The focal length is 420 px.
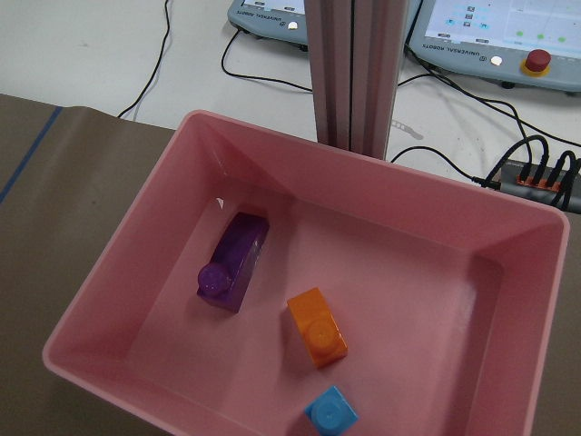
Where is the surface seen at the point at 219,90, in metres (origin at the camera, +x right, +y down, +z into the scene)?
(-0.116, -0.203, 0.675)

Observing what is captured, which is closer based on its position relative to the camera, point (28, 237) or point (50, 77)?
point (28, 237)

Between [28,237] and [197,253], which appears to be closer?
[197,253]

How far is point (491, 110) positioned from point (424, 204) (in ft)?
1.050

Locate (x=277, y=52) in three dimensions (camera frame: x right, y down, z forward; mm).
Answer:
(-24, -272, 695)

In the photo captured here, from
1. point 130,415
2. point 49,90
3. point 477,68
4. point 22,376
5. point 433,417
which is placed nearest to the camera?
point 433,417

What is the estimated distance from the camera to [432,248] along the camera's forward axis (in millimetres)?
404

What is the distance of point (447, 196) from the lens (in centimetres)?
33.8

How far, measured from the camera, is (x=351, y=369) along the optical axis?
1.204ft

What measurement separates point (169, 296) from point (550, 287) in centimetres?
32.6

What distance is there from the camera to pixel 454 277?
0.390m

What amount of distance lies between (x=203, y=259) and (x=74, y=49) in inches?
22.40

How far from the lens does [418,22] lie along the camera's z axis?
0.643m

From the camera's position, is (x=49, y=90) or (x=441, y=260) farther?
(x=49, y=90)

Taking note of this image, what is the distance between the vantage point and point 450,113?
0.600 m

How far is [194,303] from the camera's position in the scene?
409 millimetres

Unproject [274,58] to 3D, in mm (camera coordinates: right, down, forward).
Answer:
(-28, -260, 690)

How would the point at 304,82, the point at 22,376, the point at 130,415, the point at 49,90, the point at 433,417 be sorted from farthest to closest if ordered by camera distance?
1. the point at 49,90
2. the point at 304,82
3. the point at 22,376
4. the point at 130,415
5. the point at 433,417

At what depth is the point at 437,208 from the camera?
35.8 centimetres

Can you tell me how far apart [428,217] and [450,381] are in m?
0.141

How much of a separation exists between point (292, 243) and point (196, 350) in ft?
0.446

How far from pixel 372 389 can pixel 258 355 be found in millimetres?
104

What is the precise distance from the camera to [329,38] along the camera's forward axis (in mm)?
277
